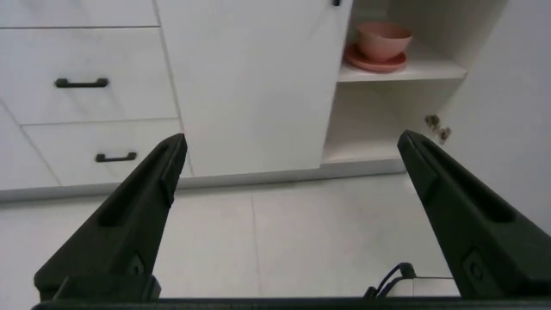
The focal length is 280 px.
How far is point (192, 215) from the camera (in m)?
0.859
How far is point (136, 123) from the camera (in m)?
0.691
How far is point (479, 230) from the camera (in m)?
0.079
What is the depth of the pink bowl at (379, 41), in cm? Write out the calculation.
Actual span ≈ 12.6 cm
Endpoints: (358, 41), (409, 41)
Apparent span = 409 − 358 = 51 px
Distance from the camera = focal length × actual span ÷ apparent span = 280 × 12.6 ÷ 51 = 69.2 cm
